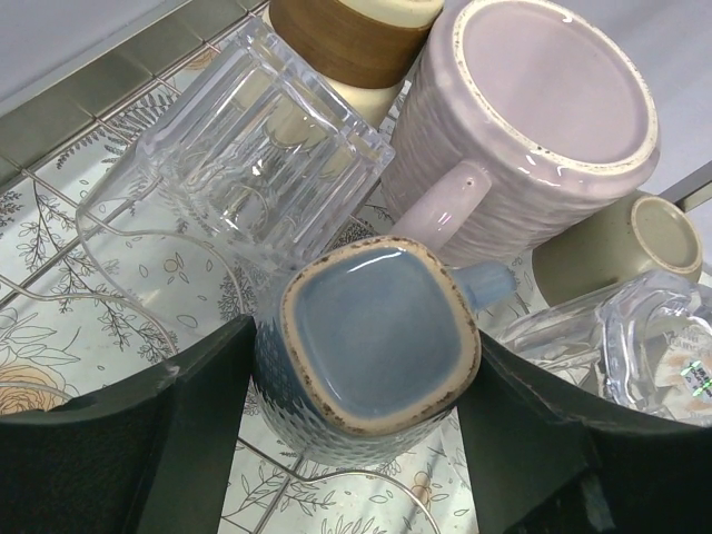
Without moving the gripper, would the lilac mug seen at [525, 132] need to be moved left to get in line with it? Format: JSON -> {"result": true}
To get the light blue mug seen at [367, 350] onto the lilac mug seen at [525, 132], is the required image direction down or up? Format: JSON -> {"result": "up"}
Against the light blue mug seen at [367, 350], is the lilac mug seen at [525, 132] nearer to or farther from the camera? Reply closer or farther. Format: JSON -> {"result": "farther"}
Against the light blue mug seen at [367, 350], is the lilac mug seen at [525, 132] positioned right or left in this shot? Format: JSON -> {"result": "right"}
